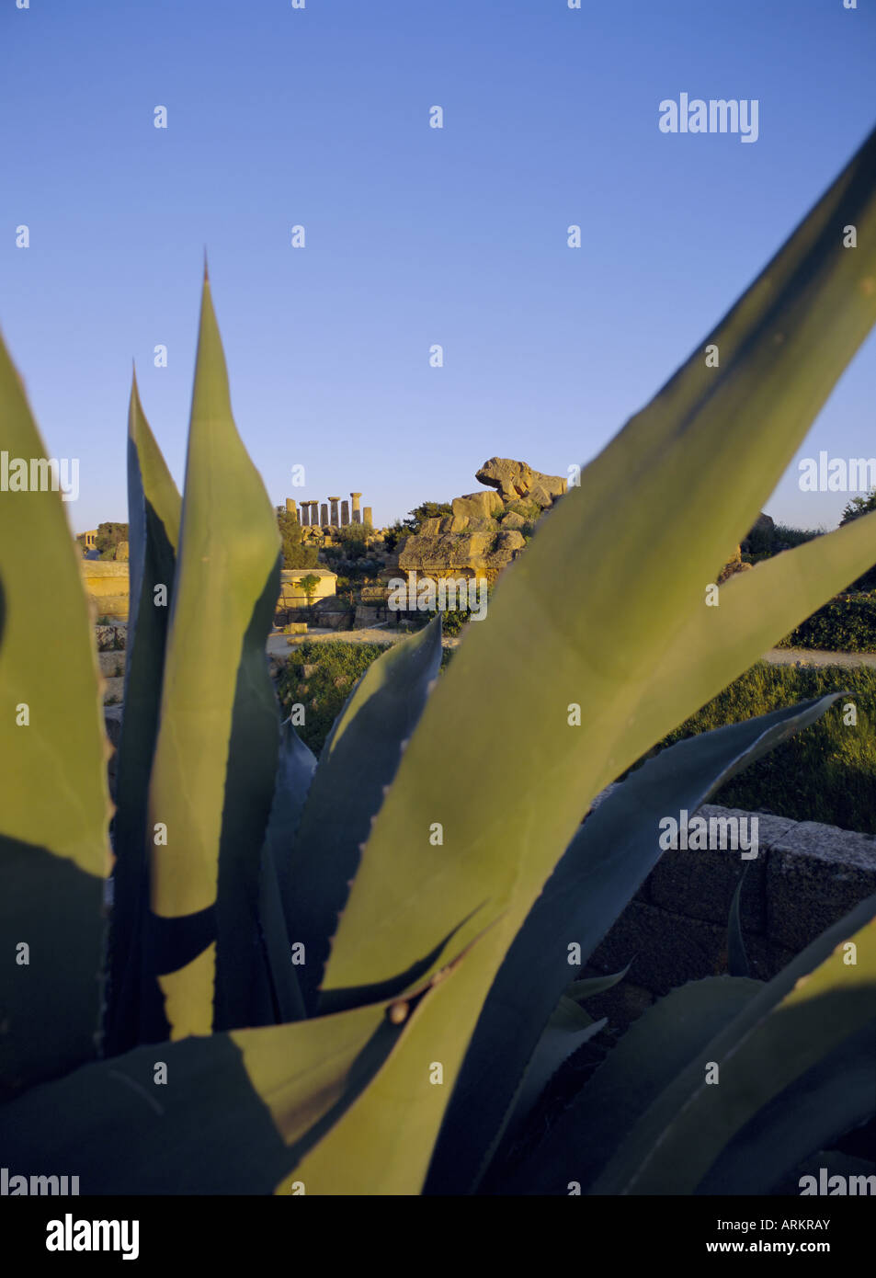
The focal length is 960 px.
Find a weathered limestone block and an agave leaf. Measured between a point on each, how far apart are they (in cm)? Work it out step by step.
Weathered limestone block: pixel (717, 874), depth: about 255.9 cm
Agave leaf: pixel (219, 703), depth: about 146.4 cm
Offset in the image plane: about 120.5 cm
Depth offset = 255.9 - 146.4 = 109.5 cm
Distance = sqrt(offset in the image plane^2 + depth offset^2) = sqrt(120.5^2 + 109.5^2) = 162.8 cm
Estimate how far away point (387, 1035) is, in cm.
127.3
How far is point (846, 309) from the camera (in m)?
1.245
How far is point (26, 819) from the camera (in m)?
1.337
